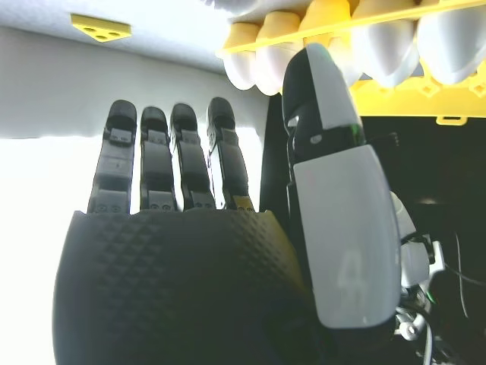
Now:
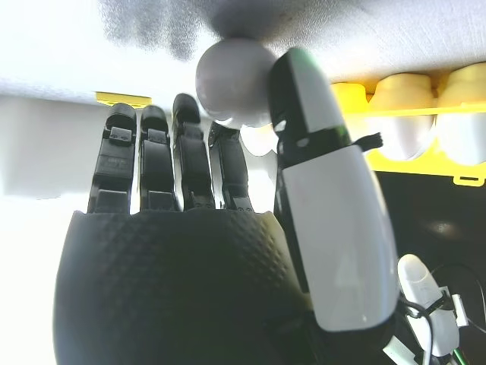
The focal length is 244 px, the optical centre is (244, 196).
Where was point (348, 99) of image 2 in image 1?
[332, 12]
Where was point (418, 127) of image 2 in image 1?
[399, 35]
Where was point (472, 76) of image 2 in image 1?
out of view
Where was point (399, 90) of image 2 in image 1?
out of view
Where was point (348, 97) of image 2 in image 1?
[332, 10]
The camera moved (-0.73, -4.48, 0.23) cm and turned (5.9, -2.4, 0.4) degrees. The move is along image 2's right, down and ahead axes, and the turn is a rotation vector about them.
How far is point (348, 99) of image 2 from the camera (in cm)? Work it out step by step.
Same point in image 1: (332, 12)
Lens distortion: too large to triangulate
Depth ~ 17.8 cm
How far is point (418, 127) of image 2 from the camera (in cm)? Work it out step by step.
Same point in image 1: (399, 35)
Lens distortion: too large to triangulate
Depth ~ 15.4 cm
